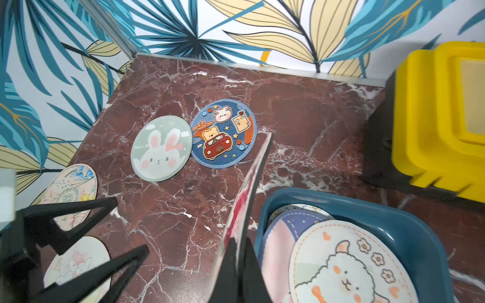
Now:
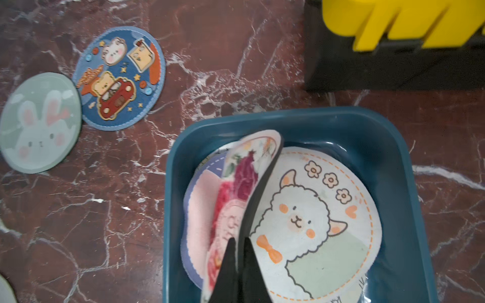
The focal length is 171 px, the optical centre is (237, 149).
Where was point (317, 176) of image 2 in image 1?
[366, 252]
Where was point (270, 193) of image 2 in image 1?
[327, 254]
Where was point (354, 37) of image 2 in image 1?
[411, 177]
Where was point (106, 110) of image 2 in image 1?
[209, 152]
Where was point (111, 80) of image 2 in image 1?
[216, 133]
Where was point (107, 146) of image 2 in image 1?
[203, 177]
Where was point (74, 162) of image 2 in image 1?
[177, 181]
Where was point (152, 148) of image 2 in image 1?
[235, 189]
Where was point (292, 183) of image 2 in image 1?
[346, 252]
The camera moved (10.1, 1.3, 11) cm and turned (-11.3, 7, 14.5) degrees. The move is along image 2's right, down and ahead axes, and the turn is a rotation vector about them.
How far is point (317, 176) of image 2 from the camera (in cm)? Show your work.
Same point in image 1: (366, 252)
Lens distortion: small, but non-square pixels can throw off triangulation
Estimated depth ≈ 21.8 cm
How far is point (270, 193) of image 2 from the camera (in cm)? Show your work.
Same point in image 1: (327, 254)
Lens distortion: small, but non-square pixels can throw off triangulation
Estimated depth ≈ 21.9 cm
